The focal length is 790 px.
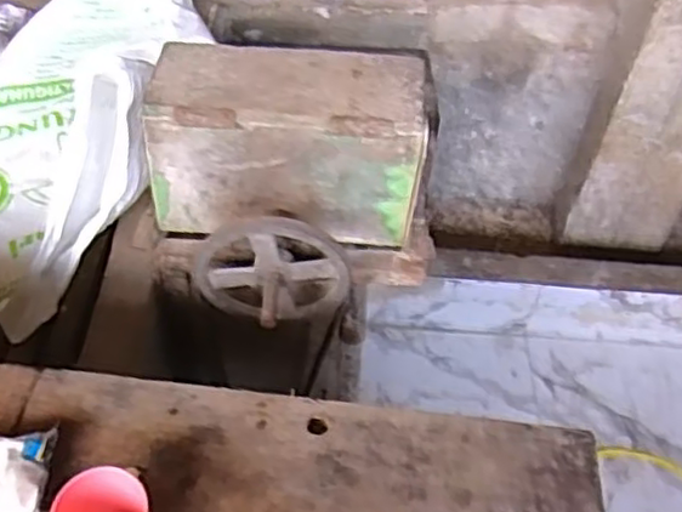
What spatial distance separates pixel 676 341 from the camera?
1857 mm

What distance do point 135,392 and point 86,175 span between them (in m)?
0.47

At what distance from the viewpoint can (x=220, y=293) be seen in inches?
42.02

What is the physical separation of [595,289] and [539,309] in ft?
0.41

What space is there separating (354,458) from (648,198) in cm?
140.8

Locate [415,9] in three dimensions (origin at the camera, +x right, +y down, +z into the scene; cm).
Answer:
(16.2, -53.9, 171.3)

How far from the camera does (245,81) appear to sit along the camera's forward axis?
3.246ft

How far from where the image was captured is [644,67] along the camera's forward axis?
5.413 feet

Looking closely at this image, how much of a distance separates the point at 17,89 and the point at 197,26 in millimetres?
355

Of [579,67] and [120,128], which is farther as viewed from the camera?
[579,67]

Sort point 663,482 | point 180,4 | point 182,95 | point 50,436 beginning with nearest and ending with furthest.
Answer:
point 50,436
point 182,95
point 180,4
point 663,482

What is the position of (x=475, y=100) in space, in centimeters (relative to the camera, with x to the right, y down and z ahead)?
(31.5, -36.9, 187.4)

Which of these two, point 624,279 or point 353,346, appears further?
point 624,279

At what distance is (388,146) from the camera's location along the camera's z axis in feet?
3.23

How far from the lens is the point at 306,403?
0.77m

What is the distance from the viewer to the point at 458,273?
1.70 m

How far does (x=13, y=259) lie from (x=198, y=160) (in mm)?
380

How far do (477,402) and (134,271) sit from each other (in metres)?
0.88

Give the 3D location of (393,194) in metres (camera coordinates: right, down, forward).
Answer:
(0.069, -0.082, 1.050)

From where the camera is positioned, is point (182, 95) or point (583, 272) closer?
point (182, 95)

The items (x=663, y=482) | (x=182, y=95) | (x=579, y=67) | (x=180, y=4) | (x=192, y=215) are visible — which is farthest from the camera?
(x=579, y=67)

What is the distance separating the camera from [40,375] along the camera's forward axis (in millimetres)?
771

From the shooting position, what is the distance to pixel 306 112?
97.0cm
